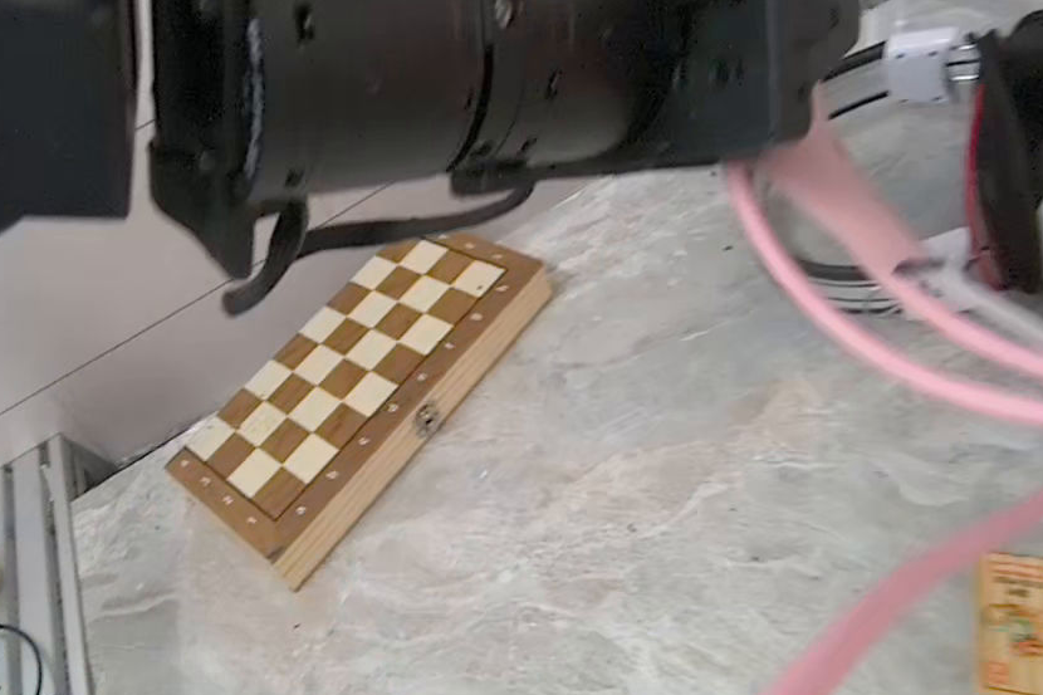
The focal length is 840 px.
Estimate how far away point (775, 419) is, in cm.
43.5
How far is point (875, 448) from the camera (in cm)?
40.4
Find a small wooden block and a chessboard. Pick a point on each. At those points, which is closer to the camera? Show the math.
Small wooden block: at (1019, 585), depth: about 33.2 cm
Chessboard: at (341, 407), depth: about 50.9 cm
Comparison: 33.2 < 50.9
Answer: small wooden block
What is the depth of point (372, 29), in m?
0.155
